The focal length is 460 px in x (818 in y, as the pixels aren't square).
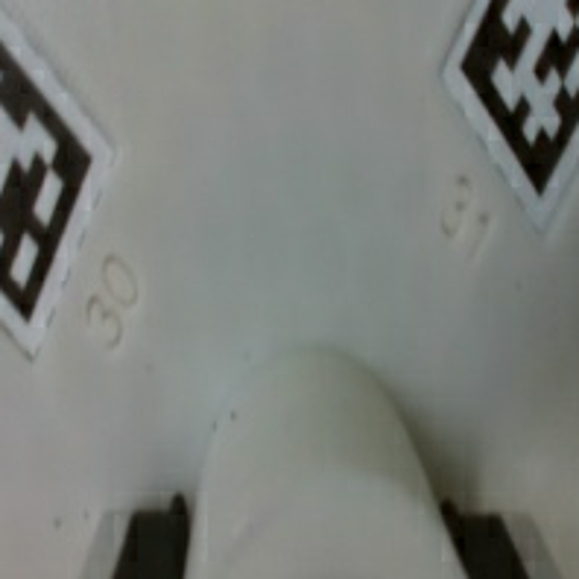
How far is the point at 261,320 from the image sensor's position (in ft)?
0.27

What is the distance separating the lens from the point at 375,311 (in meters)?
0.08

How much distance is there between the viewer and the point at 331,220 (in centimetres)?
7.9

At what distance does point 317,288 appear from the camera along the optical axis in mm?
80

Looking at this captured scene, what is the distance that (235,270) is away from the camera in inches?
3.11

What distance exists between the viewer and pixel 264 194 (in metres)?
0.08

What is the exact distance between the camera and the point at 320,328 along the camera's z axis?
81 mm

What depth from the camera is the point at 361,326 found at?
0.269 feet

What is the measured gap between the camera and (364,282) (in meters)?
0.08
